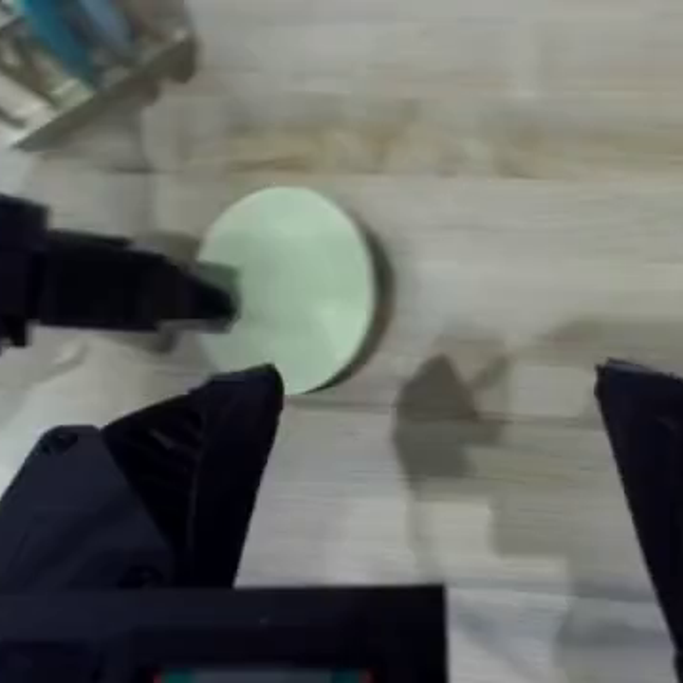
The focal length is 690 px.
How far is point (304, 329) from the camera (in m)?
0.391
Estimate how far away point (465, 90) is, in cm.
39.4
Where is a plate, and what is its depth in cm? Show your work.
Position in the image: (295, 285)
Edges: (285, 186), (293, 393)
Apparent span = √((293 − 285)² + (393 − 186)²) = 207 px
Real span ≈ 11.8 cm
Distance = focal length × real span ÷ apparent span = 690 × 11.8 ÷ 207 = 39.3 cm
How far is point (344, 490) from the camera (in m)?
0.385
